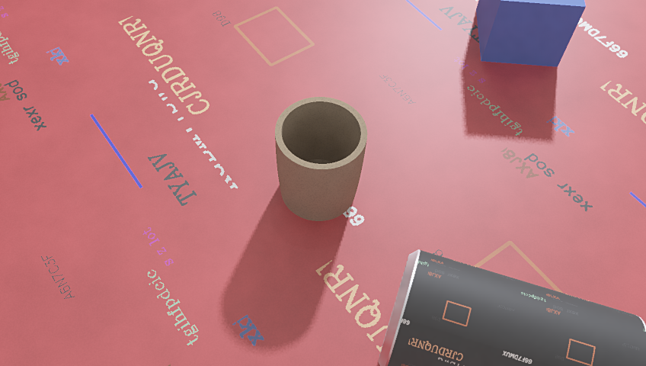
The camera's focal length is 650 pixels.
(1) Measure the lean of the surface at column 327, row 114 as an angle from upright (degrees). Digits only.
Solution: 0
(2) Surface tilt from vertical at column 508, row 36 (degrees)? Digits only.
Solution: 0
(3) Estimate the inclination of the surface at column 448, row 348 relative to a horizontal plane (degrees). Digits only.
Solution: 45
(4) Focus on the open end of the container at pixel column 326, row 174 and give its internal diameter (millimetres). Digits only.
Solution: 46
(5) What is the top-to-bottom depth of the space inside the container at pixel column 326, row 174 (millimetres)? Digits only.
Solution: 56
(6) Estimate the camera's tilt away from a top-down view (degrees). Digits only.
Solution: 34
